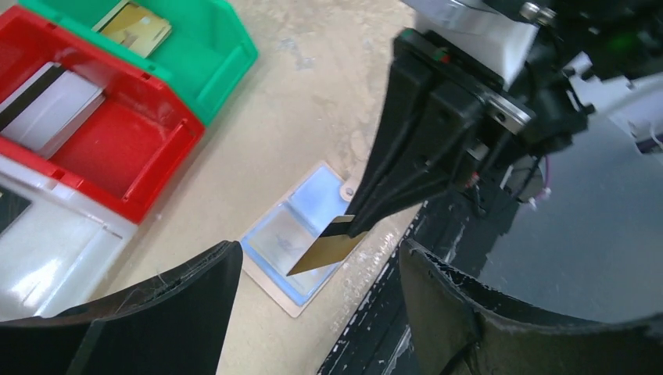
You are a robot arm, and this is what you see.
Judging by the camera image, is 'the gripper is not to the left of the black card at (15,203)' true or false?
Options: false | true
true
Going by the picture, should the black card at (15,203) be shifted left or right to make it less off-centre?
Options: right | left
right
